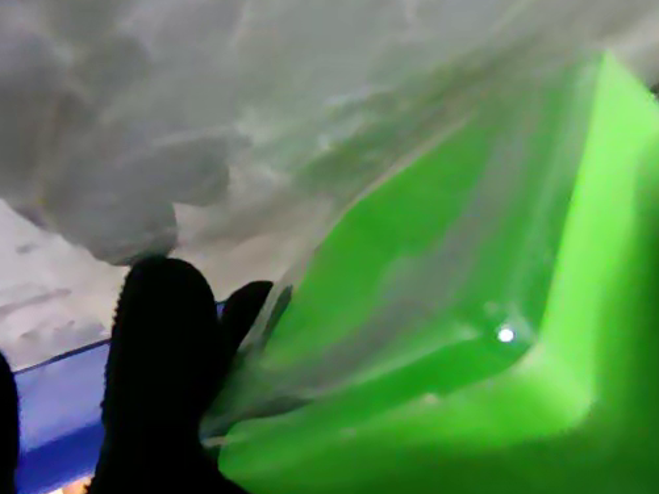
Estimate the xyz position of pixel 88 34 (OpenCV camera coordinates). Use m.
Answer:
(-0.017, -0.015, 0.052)

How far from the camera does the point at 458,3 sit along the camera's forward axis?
78 millimetres

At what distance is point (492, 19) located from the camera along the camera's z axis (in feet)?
0.285

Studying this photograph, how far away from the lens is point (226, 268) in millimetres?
157

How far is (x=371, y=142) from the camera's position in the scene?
11.2 centimetres

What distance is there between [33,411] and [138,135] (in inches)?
5.51

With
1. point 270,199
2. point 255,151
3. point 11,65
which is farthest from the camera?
point 270,199

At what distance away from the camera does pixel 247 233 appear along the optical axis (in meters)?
0.131

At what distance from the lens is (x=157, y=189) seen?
0.088 m

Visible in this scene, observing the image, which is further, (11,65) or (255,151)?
(255,151)

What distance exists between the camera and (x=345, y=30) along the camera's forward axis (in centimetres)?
7.1

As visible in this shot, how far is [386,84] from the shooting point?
3.59 inches

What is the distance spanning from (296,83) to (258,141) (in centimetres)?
1.3

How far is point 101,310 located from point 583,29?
96 mm

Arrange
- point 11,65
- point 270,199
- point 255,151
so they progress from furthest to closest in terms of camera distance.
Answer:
point 270,199 → point 255,151 → point 11,65

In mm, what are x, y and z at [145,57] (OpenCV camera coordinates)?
(-15, -15, 58)

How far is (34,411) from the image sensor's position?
0.611ft

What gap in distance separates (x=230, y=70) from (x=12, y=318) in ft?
0.210

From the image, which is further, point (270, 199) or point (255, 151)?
point (270, 199)

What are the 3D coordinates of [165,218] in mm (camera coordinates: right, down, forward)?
(-23, -4, 99)

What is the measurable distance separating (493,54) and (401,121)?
0.017 m
